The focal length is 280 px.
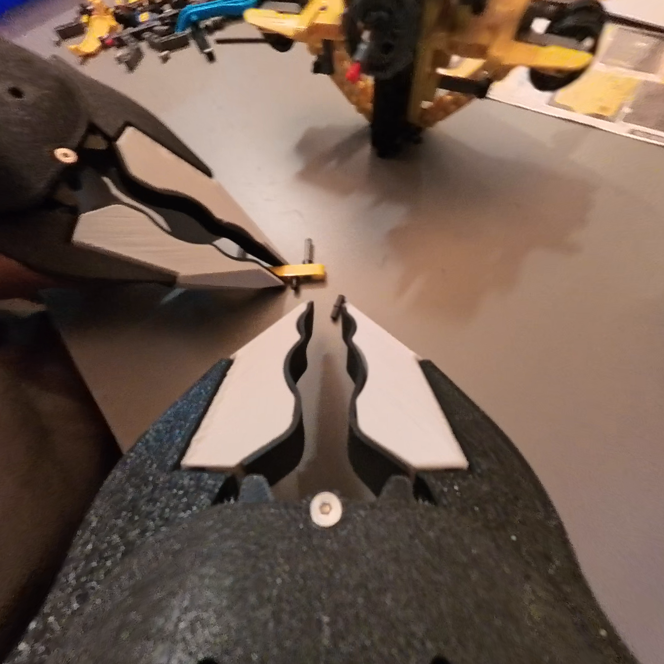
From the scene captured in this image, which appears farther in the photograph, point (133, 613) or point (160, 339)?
point (160, 339)

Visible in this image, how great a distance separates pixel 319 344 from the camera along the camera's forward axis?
0.173 metres

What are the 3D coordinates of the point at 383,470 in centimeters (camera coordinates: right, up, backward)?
(1.3, -3.5, -7.1)

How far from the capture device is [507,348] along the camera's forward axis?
0.161m

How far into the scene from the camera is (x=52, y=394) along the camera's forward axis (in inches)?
6.69

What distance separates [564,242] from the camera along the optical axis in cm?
17.9

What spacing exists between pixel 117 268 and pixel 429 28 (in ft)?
0.667

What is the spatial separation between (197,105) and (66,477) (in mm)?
311

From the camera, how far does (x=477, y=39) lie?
14.4 cm

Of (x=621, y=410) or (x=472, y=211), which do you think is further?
(x=472, y=211)

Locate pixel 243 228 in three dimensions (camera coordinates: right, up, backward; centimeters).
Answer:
(-5.2, 6.1, -16.3)

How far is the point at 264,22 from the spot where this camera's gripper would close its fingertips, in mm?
182

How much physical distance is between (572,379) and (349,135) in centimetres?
23.5

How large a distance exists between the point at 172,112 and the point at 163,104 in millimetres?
18

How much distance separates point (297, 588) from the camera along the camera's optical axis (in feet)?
0.140

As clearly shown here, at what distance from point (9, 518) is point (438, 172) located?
1.018 ft

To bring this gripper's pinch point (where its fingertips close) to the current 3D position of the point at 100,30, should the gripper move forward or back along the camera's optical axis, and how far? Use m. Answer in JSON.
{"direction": "forward", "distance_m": 0.157}

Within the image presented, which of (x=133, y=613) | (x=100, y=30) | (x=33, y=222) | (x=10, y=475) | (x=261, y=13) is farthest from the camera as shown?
(x=100, y=30)

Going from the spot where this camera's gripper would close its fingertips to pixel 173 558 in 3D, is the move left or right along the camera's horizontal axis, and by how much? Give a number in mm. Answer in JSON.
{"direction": "left", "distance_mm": 26}

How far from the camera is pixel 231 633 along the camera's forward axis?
0.127 feet

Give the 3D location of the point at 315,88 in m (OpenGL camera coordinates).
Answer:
(-0.015, 0.222, -0.254)

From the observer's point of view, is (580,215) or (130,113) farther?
(580,215)

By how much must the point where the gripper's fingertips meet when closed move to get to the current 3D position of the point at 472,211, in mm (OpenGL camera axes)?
(98, 70, -41)

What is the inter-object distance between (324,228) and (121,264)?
126 mm

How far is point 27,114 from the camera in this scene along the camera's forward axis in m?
0.110

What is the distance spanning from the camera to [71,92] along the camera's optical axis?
0.119 m

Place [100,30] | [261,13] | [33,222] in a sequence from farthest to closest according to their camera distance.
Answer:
[100,30] → [261,13] → [33,222]
